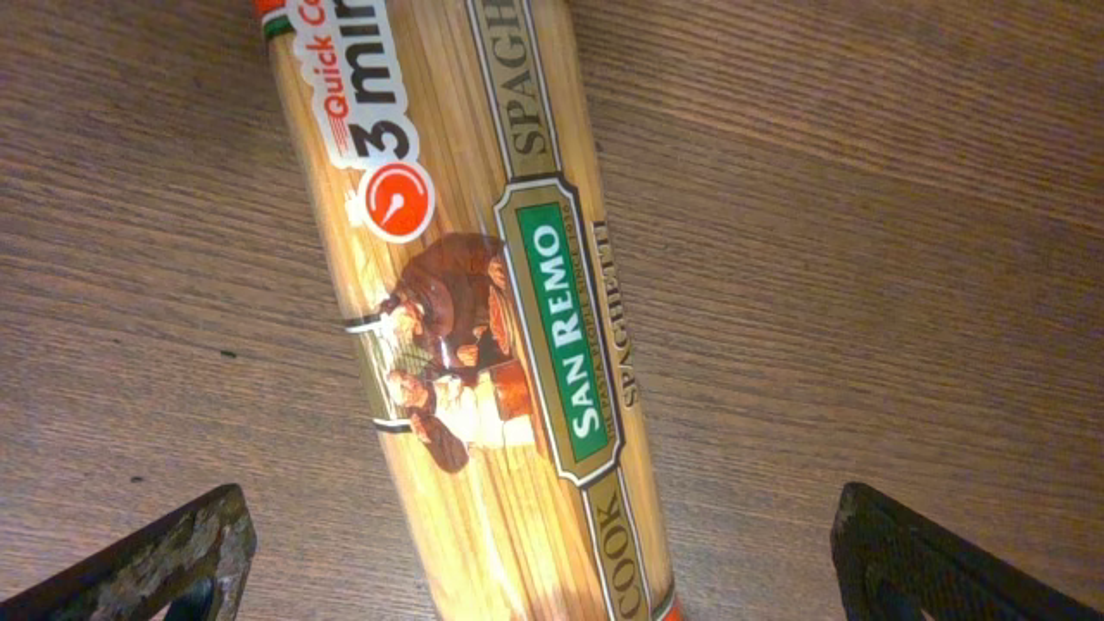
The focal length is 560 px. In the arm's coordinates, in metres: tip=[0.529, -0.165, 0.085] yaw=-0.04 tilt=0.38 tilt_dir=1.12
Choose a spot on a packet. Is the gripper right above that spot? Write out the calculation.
Packet: at (501, 328)
Going straight down, the gripper lands at: (518, 433)
Error right in the picture ≈ -0.005 m
Error up in the picture ≈ 0.027 m
Picture right, in the arm's axes = (cos(yaw), sin(yaw)) = (cos(-0.04), sin(-0.04)) = (0.999, -0.040)
Picture up, in the arm's axes = (-sin(yaw), cos(yaw)) = (0.040, 0.999)
Move = error right · picture right + error up · picture up = -0.005 · (0.999, -0.040) + 0.027 · (0.040, 0.999) = (-0.004, 0.027) m
Goal = tip + move = (0.529, -0.165) + (-0.004, 0.027) = (0.525, -0.138) m
Length of the move = √((-0.004)² + 0.027²) = 0.027 m
Lined up (within 0.02 m)? 0.027 ≥ 0.02, so no
